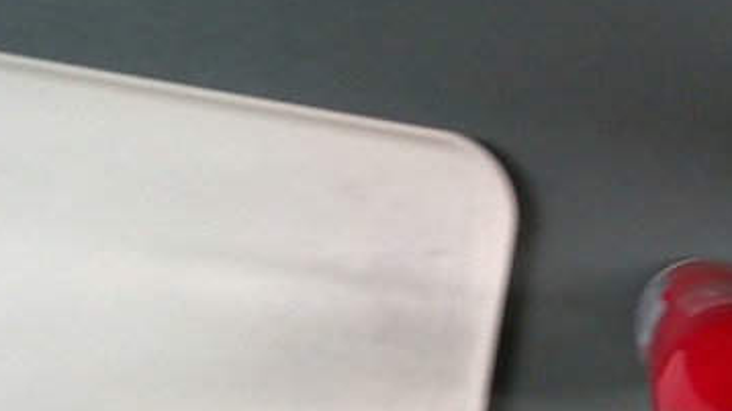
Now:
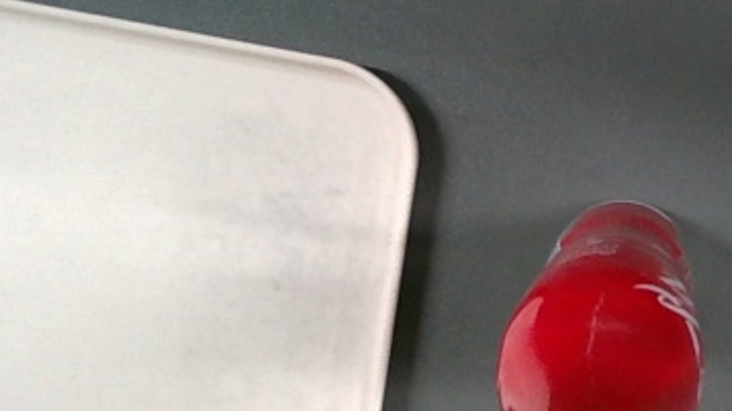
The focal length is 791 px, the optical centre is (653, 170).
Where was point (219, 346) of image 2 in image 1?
[324, 398]
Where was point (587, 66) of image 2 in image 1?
[670, 135]
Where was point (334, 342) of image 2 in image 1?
[432, 394]
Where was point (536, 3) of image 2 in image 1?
[623, 78]
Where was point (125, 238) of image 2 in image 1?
[239, 297]
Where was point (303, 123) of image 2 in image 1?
[408, 189]
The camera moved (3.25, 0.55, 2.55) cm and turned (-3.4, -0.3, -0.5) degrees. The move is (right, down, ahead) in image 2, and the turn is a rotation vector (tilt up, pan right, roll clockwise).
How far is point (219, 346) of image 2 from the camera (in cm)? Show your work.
In image 1: (324, 398)
Lens distortion: small
Without the rotation = (324, 398) rotated by (3.4, 0.3, 0.5) degrees = (332, 345)
Shift in x = 332 − 219 = 113 px
Pixels from centre = 332 − 653 = -321 px
Depth = (focal length × move right − pixels from centre × move ahead) ÷ shift = (791 × 3.25 − (-321) × 2.55) ÷ 113 = (2570.75 − (-818.55)) ÷ 113 = 3389.3 ÷ 113 = 30.0 cm
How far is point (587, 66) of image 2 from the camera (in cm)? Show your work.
In image 1: (670, 135)
Lens distortion: small
Without the rotation = (670, 135) rotated by (3.4, 0.3, 0.5) degrees = (675, 88)
Shift in x = 675 − 587 = 88 px
Pixels from centre = 675 − 653 = 22 px
Depth = (focal length × move right − pixels from centre × move ahead) ÷ shift = (791 × 3.25 − 22 × 2.55) ÷ 88 = (2570.75 − 56.1) ÷ 88 = 2514.65 ÷ 88 = 28.6 cm
